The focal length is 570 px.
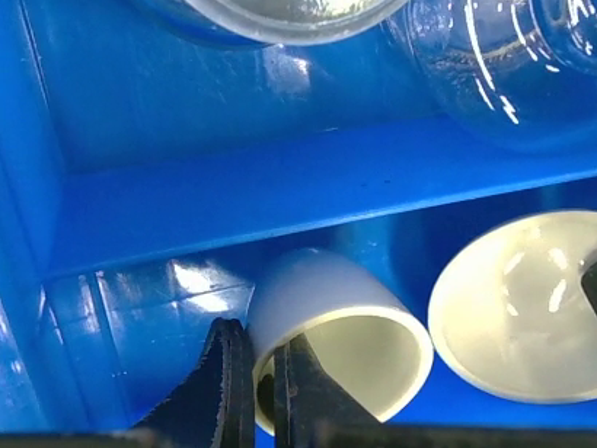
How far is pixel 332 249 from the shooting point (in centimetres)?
18.3

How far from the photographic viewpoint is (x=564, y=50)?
112mm

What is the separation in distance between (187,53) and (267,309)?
0.069m

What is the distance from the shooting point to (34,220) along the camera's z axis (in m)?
0.101

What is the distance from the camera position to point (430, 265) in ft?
0.642

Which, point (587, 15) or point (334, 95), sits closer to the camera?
point (587, 15)

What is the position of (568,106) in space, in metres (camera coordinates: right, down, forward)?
(0.056, -0.024, 0.123)

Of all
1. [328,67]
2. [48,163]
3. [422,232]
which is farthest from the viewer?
[422,232]

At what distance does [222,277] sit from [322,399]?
90 mm

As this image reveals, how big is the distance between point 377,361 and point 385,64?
8.2cm

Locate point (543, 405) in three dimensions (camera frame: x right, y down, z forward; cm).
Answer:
(7.3, 5.4, 17.0)

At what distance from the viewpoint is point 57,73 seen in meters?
0.142

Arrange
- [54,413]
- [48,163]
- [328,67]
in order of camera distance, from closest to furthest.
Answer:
1. [54,413]
2. [48,163]
3. [328,67]

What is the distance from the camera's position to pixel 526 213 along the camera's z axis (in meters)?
0.198

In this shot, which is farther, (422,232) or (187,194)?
(422,232)

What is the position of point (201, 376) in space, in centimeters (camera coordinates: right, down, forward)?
(-1.7, 2.7, 9.9)

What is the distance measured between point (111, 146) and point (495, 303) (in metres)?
0.118

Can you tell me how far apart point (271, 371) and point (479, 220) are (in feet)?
0.363

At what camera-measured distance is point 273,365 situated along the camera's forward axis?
0.110 m

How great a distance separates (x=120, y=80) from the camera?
147 mm

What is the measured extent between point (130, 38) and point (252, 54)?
0.103 ft

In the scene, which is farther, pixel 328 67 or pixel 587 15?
pixel 328 67

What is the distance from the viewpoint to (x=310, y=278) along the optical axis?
0.457 ft
